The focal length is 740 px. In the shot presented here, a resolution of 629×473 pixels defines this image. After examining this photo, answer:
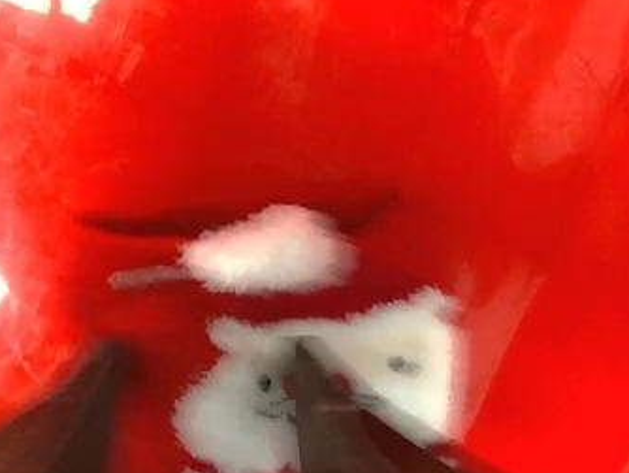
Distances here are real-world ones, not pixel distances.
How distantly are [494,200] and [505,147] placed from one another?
0.44 inches

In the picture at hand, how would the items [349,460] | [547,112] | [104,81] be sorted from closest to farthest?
1. [349,460]
2. [104,81]
3. [547,112]

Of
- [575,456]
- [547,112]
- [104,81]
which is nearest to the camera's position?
[104,81]

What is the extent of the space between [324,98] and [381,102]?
0.012 m

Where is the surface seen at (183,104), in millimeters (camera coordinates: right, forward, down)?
(-25, 141, -25)

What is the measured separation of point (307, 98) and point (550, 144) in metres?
0.053

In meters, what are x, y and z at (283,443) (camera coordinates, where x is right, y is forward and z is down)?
(-0.006, 0.144, 0.040)

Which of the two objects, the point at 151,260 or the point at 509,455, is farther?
the point at 509,455

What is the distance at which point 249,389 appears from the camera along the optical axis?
0.464 feet

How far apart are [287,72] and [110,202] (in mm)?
43

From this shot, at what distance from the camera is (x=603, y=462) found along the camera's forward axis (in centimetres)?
18.4

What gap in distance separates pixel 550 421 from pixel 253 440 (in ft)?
0.245

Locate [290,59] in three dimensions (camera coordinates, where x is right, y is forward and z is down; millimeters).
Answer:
(-5, 145, -34)

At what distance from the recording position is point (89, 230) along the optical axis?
14.2 centimetres

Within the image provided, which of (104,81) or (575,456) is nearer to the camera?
(104,81)

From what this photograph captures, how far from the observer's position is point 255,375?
0.463 ft

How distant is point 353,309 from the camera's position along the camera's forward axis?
0.142m

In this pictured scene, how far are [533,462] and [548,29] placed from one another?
9.8cm

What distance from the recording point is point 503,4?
0.153 metres

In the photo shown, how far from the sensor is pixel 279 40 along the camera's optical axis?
0.143 metres

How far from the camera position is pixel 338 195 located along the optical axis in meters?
0.153

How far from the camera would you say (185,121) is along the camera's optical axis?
142 millimetres
